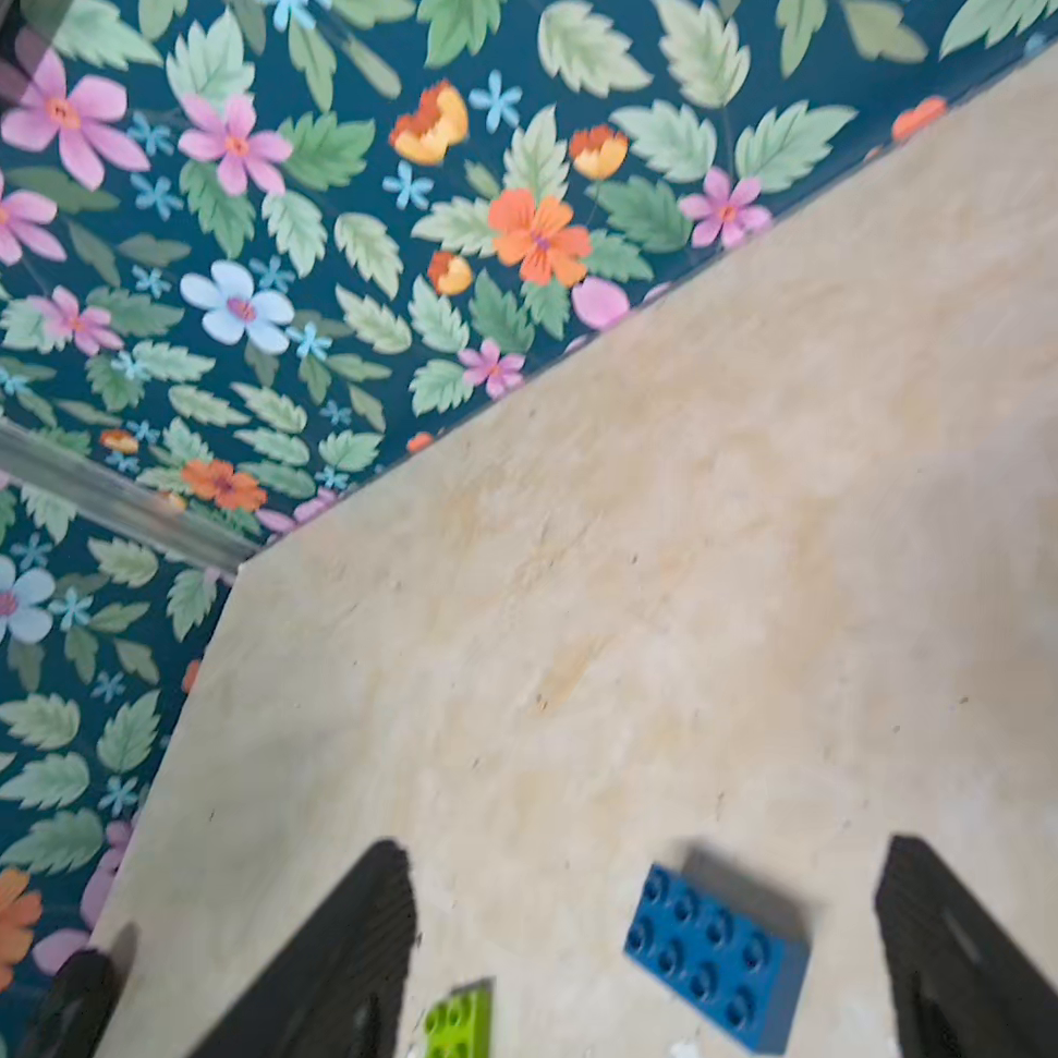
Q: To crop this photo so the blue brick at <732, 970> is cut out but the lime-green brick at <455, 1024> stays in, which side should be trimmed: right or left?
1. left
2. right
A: 2.
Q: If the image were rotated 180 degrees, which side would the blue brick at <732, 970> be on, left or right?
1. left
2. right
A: 1.
